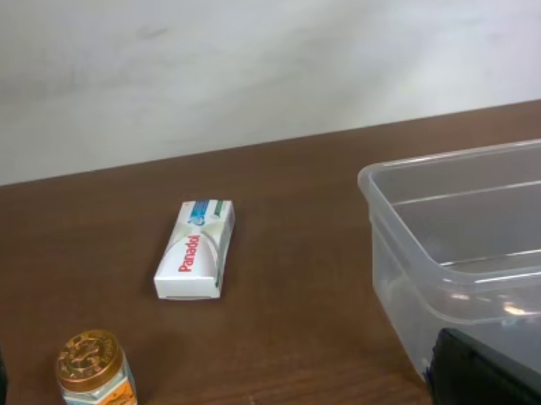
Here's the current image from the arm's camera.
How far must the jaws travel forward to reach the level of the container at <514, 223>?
about 227 millimeters
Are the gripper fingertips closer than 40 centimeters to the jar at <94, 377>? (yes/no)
yes
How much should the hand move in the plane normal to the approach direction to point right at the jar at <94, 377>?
71 millimeters to the left / 127 millimeters down
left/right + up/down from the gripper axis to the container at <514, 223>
228 millimeters to the right / 94 millimeters down
